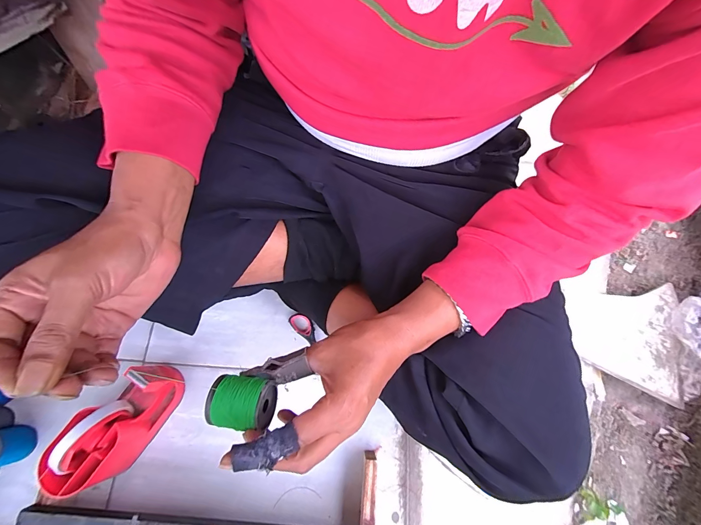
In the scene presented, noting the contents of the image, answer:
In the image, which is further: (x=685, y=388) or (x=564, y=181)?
(x=685, y=388)

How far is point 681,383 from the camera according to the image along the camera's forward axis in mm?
499

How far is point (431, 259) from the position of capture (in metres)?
0.368

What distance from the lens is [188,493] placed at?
0.421m

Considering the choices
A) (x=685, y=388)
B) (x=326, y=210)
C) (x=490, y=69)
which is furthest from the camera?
(x=685, y=388)

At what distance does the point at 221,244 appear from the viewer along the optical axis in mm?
361

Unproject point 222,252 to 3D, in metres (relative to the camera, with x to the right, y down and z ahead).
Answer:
(-0.147, -0.012, 0.365)

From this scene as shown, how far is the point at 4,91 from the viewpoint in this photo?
1.810 ft

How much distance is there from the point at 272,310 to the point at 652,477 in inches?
24.76

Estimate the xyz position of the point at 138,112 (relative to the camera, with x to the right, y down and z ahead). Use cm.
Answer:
(-18.6, -13.2, 27.9)

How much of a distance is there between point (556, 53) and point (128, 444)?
1.979 feet

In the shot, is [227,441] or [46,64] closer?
[227,441]

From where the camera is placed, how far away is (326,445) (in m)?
0.259

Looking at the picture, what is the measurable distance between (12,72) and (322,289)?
0.677m

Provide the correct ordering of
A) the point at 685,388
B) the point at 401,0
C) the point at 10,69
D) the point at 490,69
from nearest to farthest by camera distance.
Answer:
1. the point at 401,0
2. the point at 490,69
3. the point at 685,388
4. the point at 10,69

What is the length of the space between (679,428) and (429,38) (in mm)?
671

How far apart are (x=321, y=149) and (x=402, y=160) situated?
10.1 cm

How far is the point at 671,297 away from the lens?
538mm

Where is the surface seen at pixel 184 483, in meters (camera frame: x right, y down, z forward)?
(-0.222, 0.295, 0.424)

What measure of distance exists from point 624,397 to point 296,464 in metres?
0.549

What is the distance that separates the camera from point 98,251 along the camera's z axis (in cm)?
22.9

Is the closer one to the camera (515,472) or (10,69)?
(515,472)

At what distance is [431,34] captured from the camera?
0.195 metres
